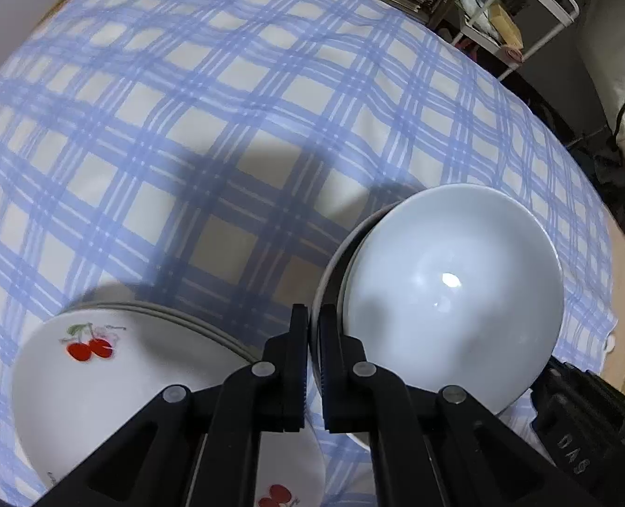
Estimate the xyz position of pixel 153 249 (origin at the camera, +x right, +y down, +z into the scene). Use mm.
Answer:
(-87, -1, 140)

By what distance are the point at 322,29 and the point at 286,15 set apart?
3.6 cm

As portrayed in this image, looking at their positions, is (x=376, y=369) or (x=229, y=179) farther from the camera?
(x=229, y=179)

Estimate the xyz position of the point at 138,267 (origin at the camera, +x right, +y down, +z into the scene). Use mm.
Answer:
(-96, 9, 138)

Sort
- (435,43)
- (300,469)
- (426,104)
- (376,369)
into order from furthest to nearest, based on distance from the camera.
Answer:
1. (435,43)
2. (426,104)
3. (300,469)
4. (376,369)

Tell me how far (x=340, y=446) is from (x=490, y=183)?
9.10 inches

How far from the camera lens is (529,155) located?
0.767 ft

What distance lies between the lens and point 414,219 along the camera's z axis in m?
0.12

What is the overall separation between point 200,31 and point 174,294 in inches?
7.93

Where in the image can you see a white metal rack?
[521, 15]

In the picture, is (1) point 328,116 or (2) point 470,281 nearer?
(2) point 470,281

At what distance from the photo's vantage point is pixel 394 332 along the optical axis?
0.457ft

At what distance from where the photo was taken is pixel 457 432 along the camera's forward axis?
5.2 centimetres

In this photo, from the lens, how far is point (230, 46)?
0.557 feet

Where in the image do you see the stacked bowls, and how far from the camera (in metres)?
(450, 289), 0.146 metres

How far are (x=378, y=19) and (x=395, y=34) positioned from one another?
29mm

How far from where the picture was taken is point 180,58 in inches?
6.24

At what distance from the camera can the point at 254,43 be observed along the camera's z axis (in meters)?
0.17

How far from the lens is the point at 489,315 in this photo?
0.14 metres
